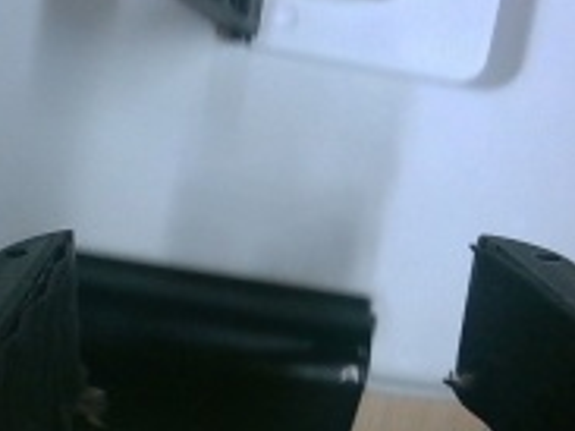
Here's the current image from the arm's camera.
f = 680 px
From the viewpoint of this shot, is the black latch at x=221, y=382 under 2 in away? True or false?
false
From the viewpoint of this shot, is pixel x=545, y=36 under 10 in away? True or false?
true
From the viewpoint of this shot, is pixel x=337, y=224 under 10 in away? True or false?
true
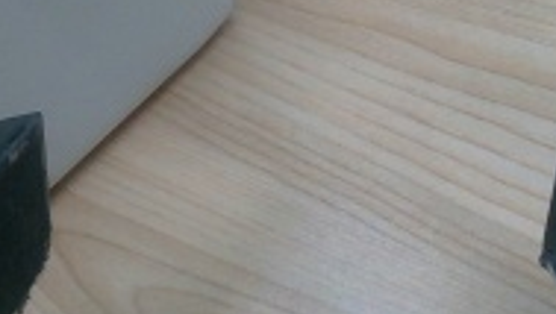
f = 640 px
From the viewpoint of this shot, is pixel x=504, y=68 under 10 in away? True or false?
true
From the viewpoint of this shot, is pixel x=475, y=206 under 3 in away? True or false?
false
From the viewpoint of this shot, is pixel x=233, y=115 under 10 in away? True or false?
true
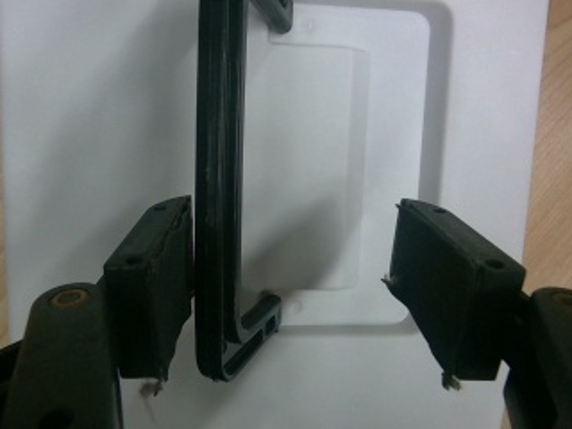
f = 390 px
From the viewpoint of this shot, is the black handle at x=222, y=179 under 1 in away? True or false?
false
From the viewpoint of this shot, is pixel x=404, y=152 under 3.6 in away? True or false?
false
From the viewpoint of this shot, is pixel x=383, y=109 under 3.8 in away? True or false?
false
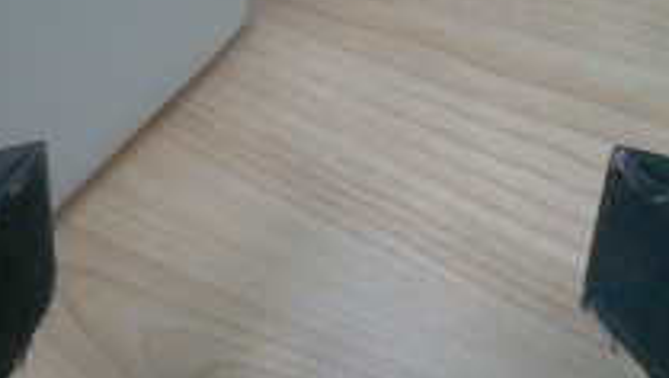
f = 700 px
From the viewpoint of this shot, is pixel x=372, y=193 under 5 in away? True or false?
false
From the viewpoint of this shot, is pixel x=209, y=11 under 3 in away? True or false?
false
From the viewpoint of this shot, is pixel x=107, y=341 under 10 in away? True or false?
true
